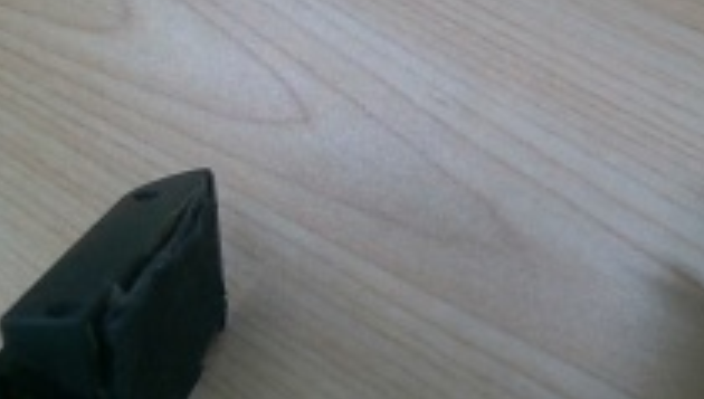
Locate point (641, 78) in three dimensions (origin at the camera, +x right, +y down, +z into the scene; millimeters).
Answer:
(52, -21, 124)

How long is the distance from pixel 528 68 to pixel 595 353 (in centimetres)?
5.1

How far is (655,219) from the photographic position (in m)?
0.113

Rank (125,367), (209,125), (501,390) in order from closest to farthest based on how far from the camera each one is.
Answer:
(125,367) < (501,390) < (209,125)

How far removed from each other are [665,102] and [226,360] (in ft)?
0.276

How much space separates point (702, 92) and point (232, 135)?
0.082m

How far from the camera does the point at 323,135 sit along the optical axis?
0.124m

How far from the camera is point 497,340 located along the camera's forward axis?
0.107 m

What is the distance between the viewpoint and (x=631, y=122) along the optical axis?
0.397ft

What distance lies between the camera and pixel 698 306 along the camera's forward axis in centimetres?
10.7

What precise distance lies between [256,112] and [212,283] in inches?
1.75

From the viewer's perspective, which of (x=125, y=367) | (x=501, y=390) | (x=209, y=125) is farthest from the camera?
(x=209, y=125)

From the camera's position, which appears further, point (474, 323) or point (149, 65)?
point (149, 65)

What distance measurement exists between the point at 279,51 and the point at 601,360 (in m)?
0.076

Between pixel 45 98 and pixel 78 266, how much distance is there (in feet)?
0.233

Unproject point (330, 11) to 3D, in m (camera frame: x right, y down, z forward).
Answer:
(-0.004, -0.035, 0.136)

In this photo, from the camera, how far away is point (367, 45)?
13.1 centimetres

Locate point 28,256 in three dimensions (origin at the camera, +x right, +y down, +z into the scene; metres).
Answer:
(-0.050, 0.009, 0.119)

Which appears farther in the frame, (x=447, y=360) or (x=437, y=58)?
(x=437, y=58)

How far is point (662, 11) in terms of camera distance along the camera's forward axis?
0.130 metres

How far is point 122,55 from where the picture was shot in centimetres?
13.5

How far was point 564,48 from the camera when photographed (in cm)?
12.8

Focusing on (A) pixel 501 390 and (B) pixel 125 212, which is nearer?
(B) pixel 125 212
